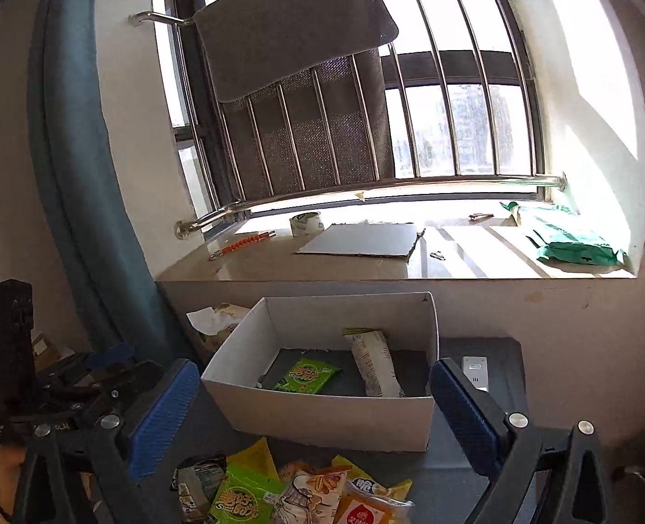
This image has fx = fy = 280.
Q: Estimate how far from the lens the spot at (x=404, y=114) is. (in cm)
A: 72 centimeters.
Q: Roughly how much farther back than the spot at (x=204, y=254) is the spot at (x=237, y=164) in cm?
A: 14 centimeters.
Q: Looking at this photo, what's the depth of the spot at (x=217, y=309) in cm?
A: 56 centimeters.
Q: Tell me how far into the scene the spot at (x=230, y=514) sits, measured from the camera. (in cm)
A: 19 centimeters.
